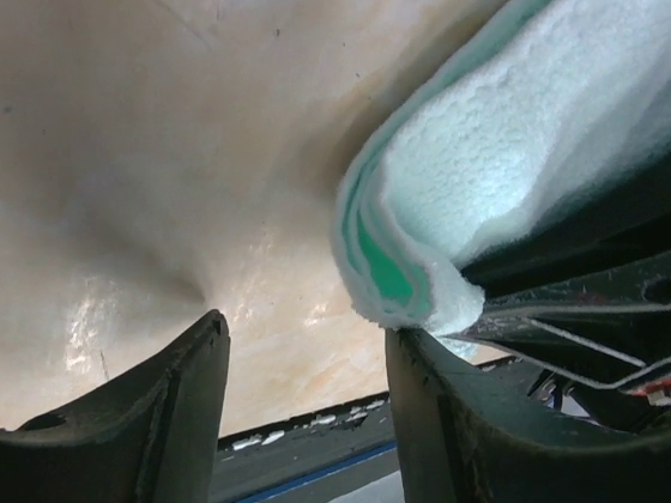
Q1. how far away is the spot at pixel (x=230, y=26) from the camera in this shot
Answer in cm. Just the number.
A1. 9.6

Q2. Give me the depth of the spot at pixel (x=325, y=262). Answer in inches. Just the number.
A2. 6.6

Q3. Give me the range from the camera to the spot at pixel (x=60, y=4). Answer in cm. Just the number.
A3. 7.8

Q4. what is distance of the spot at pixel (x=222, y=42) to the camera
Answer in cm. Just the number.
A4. 9.7

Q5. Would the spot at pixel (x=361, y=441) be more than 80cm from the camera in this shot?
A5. No

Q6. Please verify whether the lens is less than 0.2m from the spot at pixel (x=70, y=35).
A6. Yes

